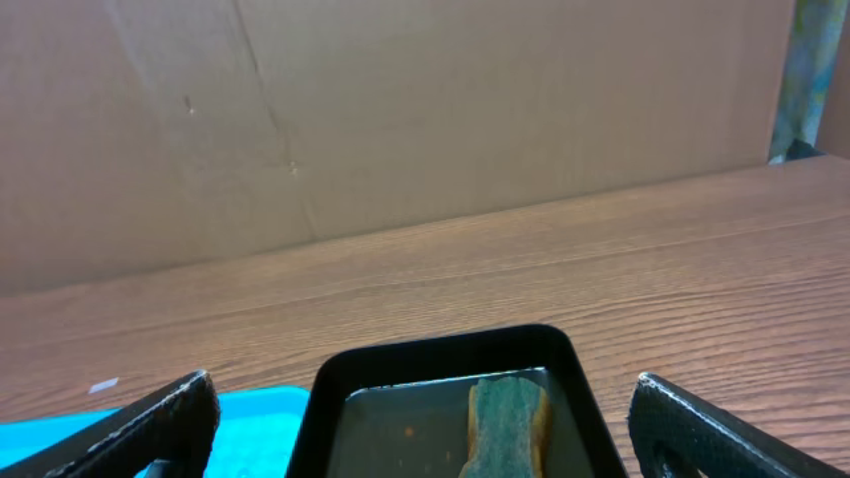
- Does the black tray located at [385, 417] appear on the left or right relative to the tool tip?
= left
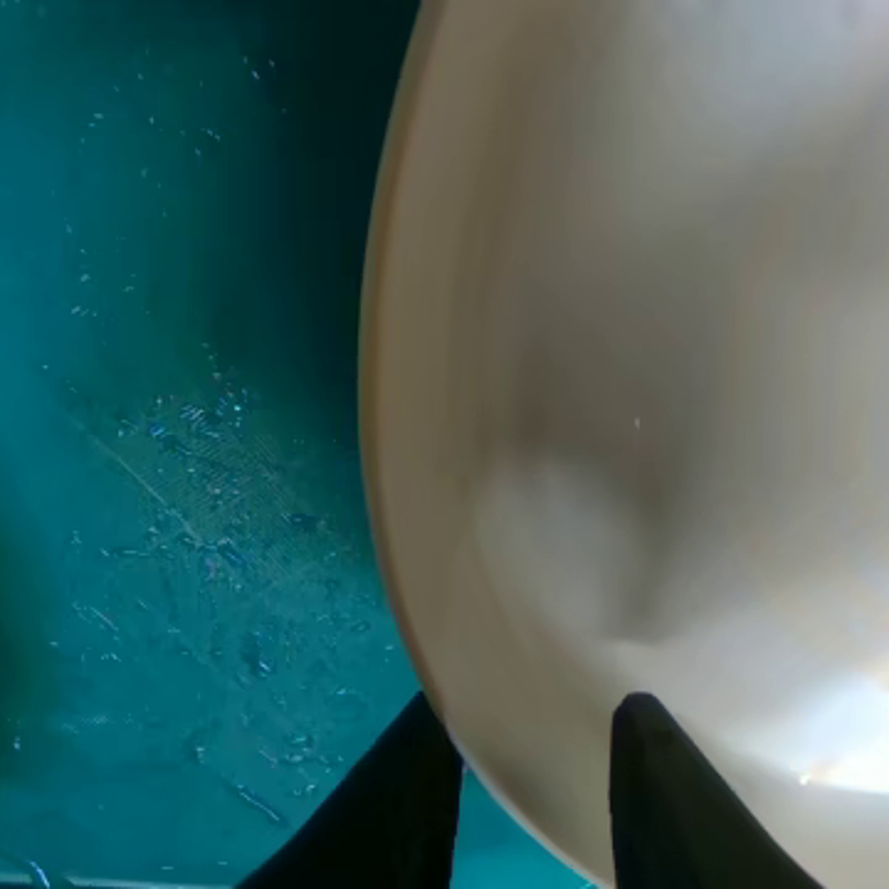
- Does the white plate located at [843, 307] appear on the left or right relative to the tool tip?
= right
